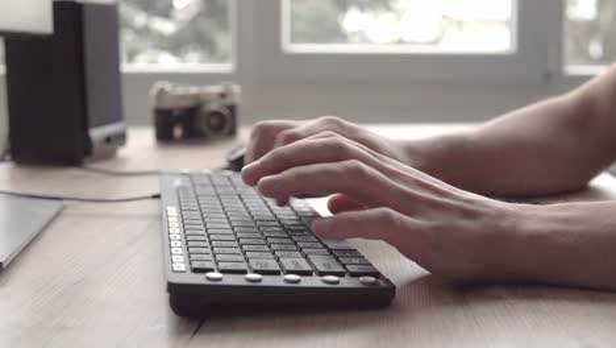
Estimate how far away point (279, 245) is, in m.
0.938
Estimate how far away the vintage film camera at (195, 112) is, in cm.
190.1
